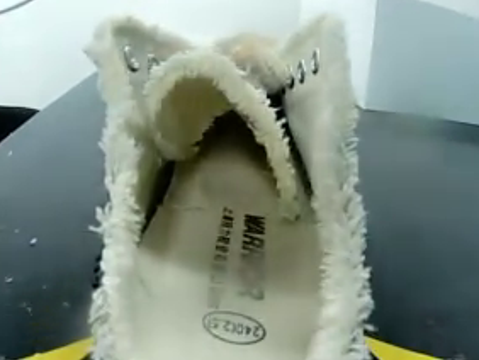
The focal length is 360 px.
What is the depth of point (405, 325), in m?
0.127
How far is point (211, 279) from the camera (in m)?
0.112
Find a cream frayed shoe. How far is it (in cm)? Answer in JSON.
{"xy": [231, 309], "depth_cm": 10.1}
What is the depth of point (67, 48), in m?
1.183
